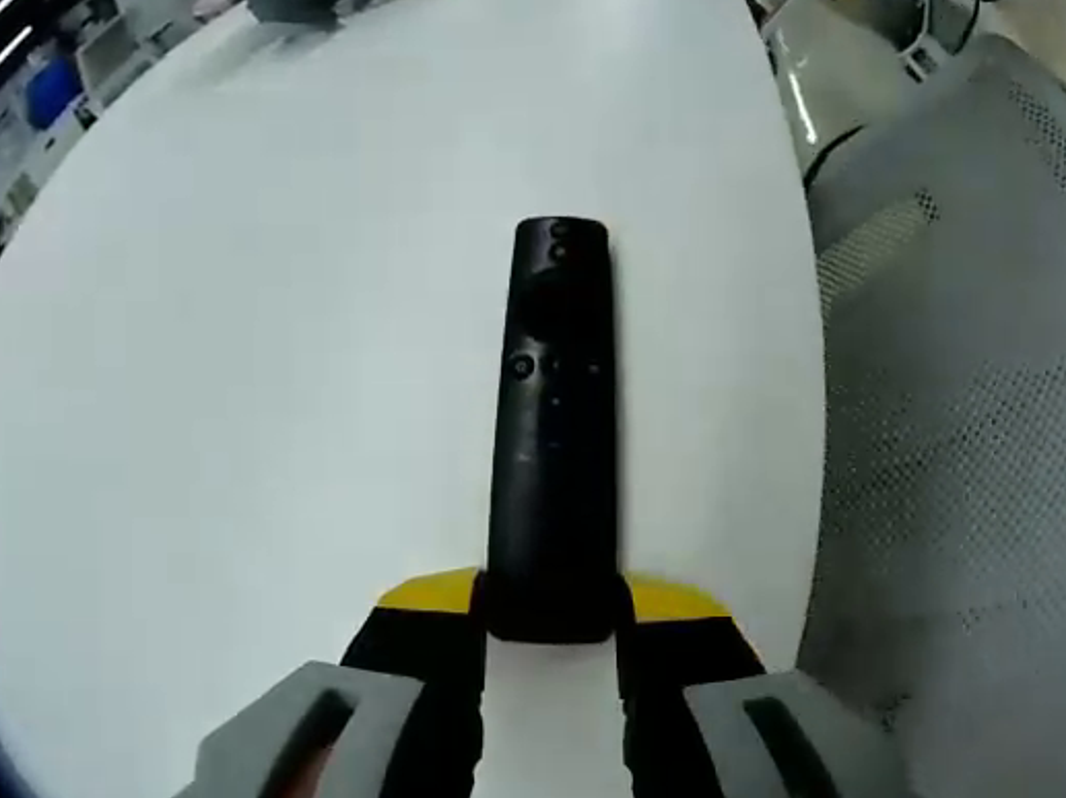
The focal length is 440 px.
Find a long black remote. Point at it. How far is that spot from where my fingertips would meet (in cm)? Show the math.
Where the fingertips would meet: pixel (546, 520), depth: about 12.4 cm
Long black remote: pixel (549, 588), depth: about 10.5 cm
Forward = object depth - fingertip depth = 10.5 - 12.4 = -1.9 cm
Right of the fingertips: about 0.1 cm
Down from the fingertips: about 1.3 cm
Distance = sqrt(forward^2 + right^2 + down^2) = sqrt((-1.9)^2 + 0.1^2 + 1.3^2) = 2.3 cm
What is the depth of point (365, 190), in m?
0.202
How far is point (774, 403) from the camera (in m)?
0.152
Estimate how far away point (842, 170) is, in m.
0.186
